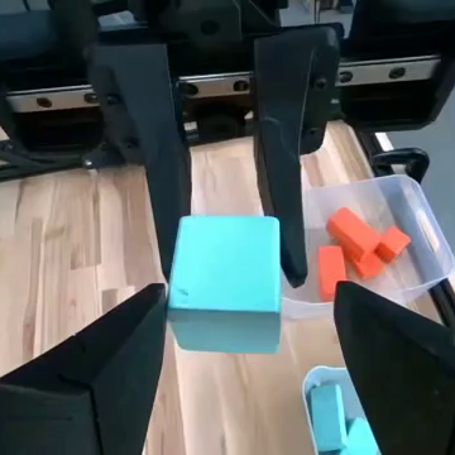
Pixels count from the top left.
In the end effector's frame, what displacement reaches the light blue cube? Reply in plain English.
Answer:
The light blue cube is 0.8 centimeters to the left, 0.1 centimeters up and 0.1 centimeters back.
